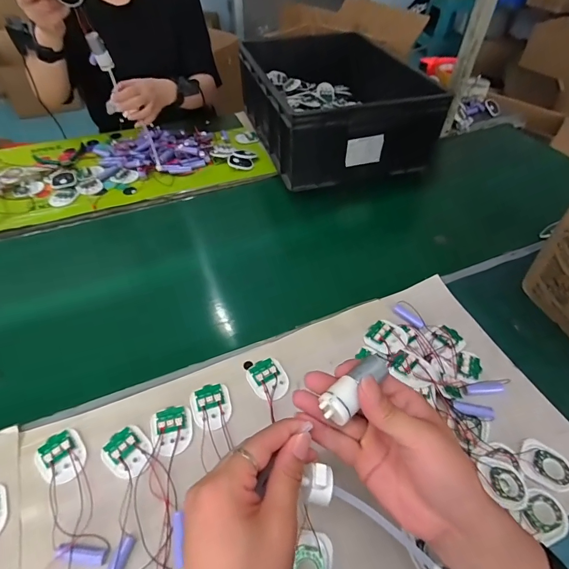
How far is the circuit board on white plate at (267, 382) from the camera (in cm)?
49.0
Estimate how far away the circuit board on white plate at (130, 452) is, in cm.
42.8
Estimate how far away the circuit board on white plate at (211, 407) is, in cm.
46.6
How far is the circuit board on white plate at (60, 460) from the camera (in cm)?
42.5
